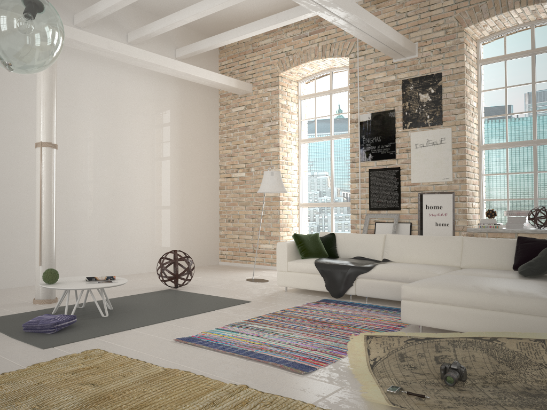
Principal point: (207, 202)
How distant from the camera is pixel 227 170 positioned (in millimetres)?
9946

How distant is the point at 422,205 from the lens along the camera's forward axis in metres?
7.22

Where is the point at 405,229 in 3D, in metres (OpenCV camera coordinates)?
(3.04, 0.41, 7.35)

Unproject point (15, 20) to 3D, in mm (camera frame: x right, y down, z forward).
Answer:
(-1085, -1028, 2682)

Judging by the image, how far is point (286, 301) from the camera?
5747 millimetres

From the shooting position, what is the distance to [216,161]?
10063 millimetres

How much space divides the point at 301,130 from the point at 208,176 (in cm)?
209

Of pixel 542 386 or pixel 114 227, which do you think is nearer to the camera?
pixel 542 386

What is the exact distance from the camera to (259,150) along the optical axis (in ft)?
30.7

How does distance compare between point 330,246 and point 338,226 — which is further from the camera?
point 338,226

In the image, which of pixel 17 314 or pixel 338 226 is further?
pixel 338 226

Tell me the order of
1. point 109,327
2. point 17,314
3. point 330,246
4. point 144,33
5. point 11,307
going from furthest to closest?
1. point 144,33
2. point 330,246
3. point 11,307
4. point 17,314
5. point 109,327

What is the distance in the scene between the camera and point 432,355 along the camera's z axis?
10.7 ft

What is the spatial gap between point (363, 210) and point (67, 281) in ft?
16.4

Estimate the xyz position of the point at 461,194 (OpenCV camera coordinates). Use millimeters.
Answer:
(3652, -122, 6848)

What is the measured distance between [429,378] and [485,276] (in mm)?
2294

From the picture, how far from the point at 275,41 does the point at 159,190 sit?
3.63 m

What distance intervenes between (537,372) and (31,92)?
683cm

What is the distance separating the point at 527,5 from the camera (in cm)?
634

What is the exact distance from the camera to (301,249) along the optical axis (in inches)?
253

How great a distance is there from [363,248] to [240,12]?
497 cm

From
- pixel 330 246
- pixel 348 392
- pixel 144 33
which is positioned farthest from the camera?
pixel 144 33

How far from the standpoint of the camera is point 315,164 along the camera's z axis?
929 cm
